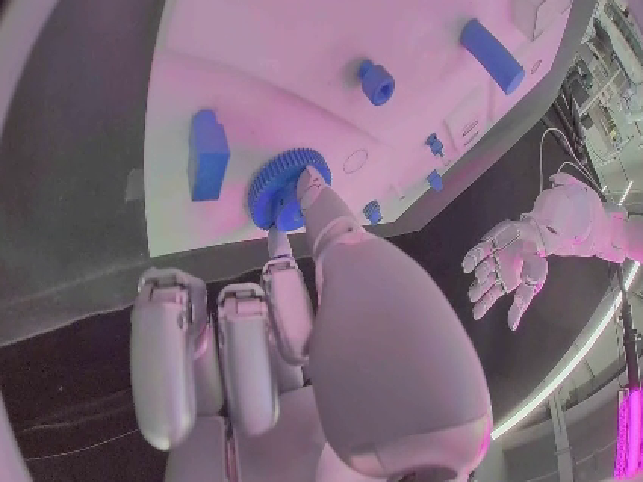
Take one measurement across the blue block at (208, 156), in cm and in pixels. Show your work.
Actual size ~ 3.1 cm
Opposite edges: (208, 109), (208, 200)
Size in the image = 200 - 109 = 91 px
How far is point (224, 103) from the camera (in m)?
0.068
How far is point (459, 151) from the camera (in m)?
0.252
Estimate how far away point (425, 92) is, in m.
0.111
